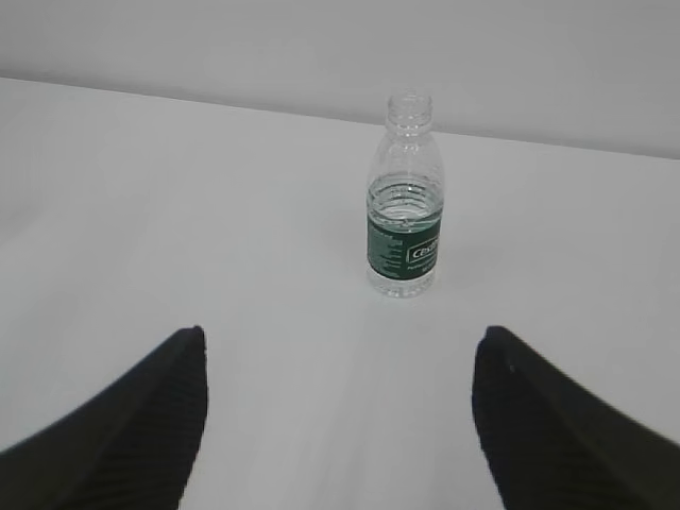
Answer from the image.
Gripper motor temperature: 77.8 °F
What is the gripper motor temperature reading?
77.8 °F
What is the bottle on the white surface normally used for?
Holding drinking water
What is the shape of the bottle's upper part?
Tapers to a narrow neck
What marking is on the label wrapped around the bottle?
White lettering on dark green
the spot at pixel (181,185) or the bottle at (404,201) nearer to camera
The bottle at (404,201) is in front.
